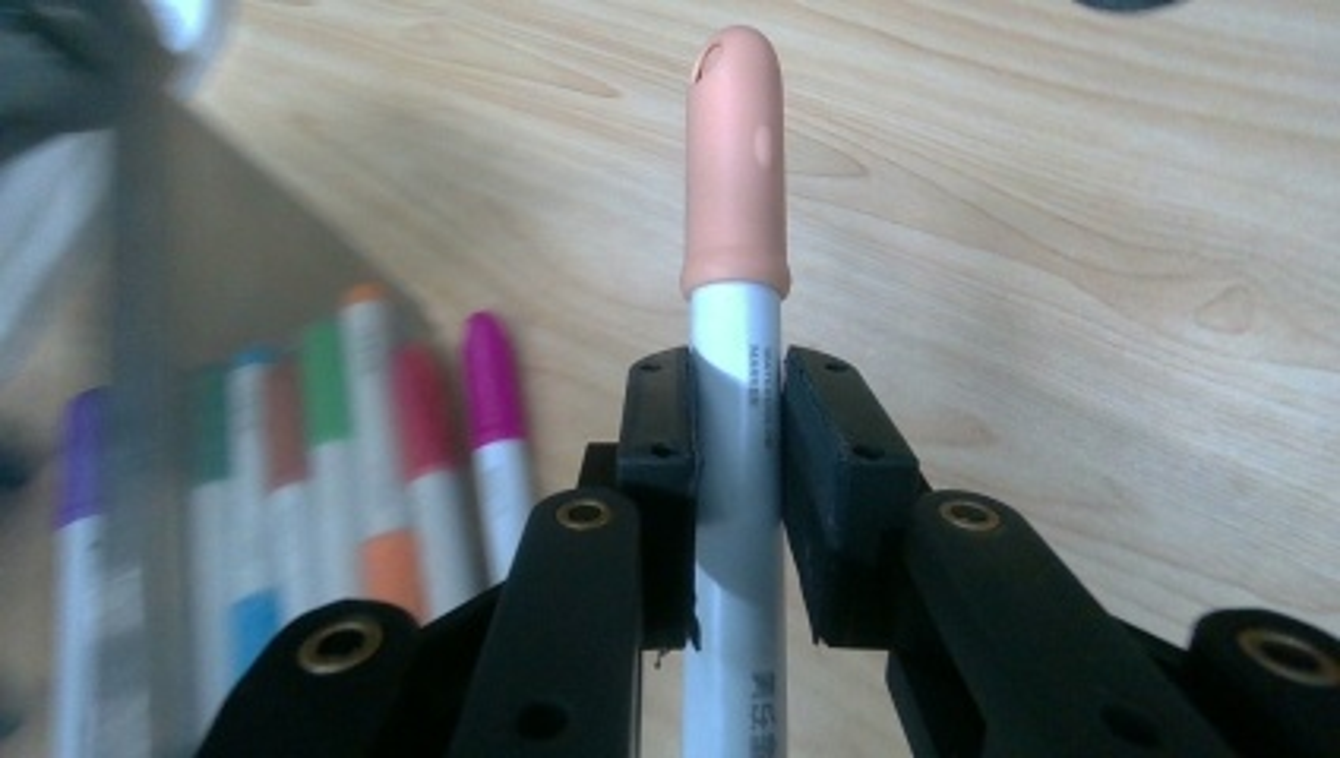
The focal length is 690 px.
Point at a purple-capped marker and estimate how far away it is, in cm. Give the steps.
Location: (500, 459)
Opposite edges: (473, 448), (523, 442)
Size in the image = √((523 − 473)² + (448 − 442)²) = 50 px
Actual size ≈ 1.5 cm
Distance = focal length × actual size / size in the image = 690 × 1.5 / 50 = 20.7 cm
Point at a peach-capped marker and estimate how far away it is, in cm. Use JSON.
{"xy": [737, 276], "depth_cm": 9.8}
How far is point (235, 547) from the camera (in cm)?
21.9
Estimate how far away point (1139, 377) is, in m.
0.181
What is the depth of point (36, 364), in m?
0.299
